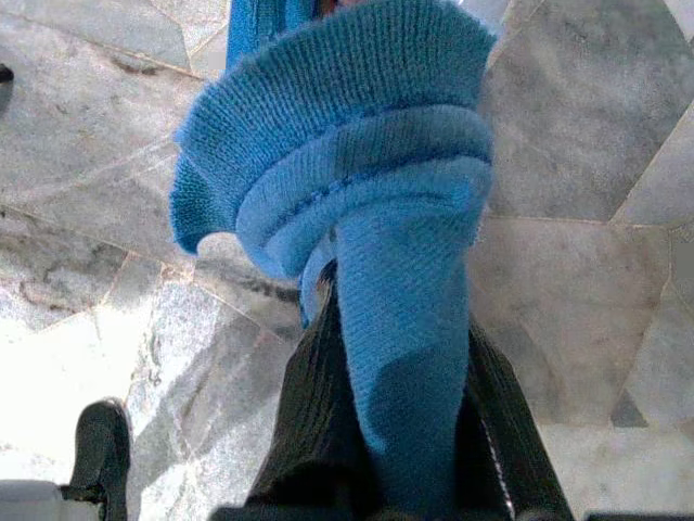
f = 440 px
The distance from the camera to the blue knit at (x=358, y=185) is 3 in.
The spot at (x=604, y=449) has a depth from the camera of 26 in.
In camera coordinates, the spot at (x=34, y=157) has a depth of 27 in.
